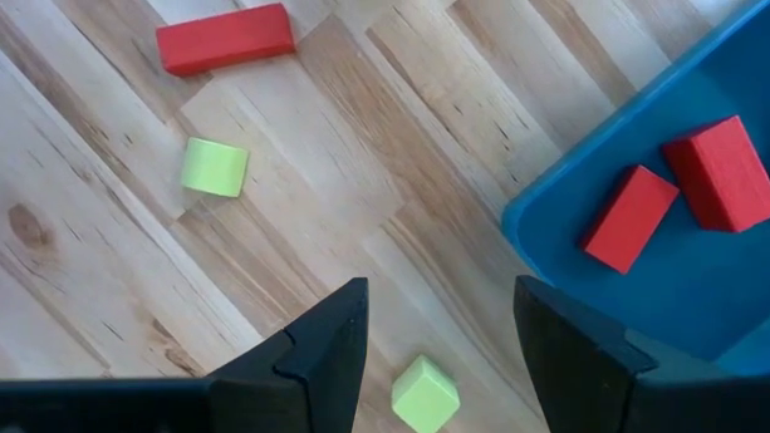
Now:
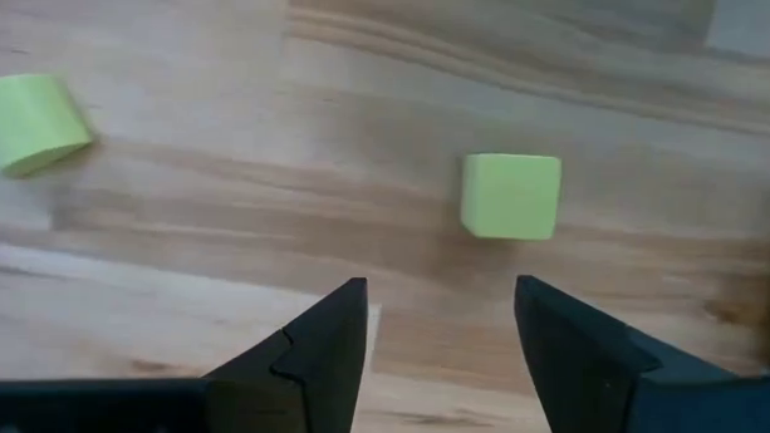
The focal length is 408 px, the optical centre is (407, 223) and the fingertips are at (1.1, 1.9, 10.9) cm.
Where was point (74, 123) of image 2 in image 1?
[238, 185]
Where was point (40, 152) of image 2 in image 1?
[209, 192]
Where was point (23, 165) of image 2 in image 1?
[195, 188]
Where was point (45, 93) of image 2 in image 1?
[237, 163]
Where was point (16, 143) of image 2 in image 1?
[204, 182]
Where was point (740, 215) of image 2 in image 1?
out of view
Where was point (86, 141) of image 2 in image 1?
[234, 196]
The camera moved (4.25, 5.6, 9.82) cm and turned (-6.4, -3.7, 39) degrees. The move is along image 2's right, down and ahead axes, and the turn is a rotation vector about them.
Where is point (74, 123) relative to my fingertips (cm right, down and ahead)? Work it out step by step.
Same point in image 1: (238, 185)
Lens distortion: small
Corrected for the turn = (238, 185) rotated by (6.4, 3.7, -39) degrees = (265, 248)
Shift in x = 265 - 74 = 191 px
Pixels from centre = 265 - 407 = -142 px
Depth = (focal length × move right - pixels from centre × move ahead) / shift = (408 × 4.25 - (-142) × 9.82) / 191 = (1734 - (-1394.44)) / 191 = 3128.44 / 191 = 16.4 cm
Right of the camera ≈ -13.6 cm
Down from the camera ≈ -4.1 cm
From the fingertips = (right, down, depth) - fingertips = (-13.6, -4.1, 16.4) - (1.1, 1.9, 10.9) = (-14.7, -6.0, 5.5) cm
Is that point where the fingertips would close? no
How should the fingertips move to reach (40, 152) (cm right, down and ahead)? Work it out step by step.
Same point in image 1: (209, 192)
Lens distortion: small
Corrected for the turn = (209, 192) rotated by (6.4, 3.7, -39) degrees = (248, 270)
Shift in x = 248 - 40 = 208 px
Pixels from centre = 248 - 407 = -159 px
Depth = (focal length × move right - pixels from centre × move ahead) / shift = (408 × 4.25 - (-159) × 9.82) / 208 = (1734 - (-1561.38)) / 208 = 3295.38 / 208 = 15.8 cm
Right of the camera ≈ -14.4 cm
Down from the camera ≈ -2.8 cm
From the fingertips = (right, down, depth) - fingertips = (-14.4, -2.8, 15.8) - (1.1, 1.9, 10.9) = (-15.5, -4.7, 4.9) cm
Is that point where the fingertips would close? no
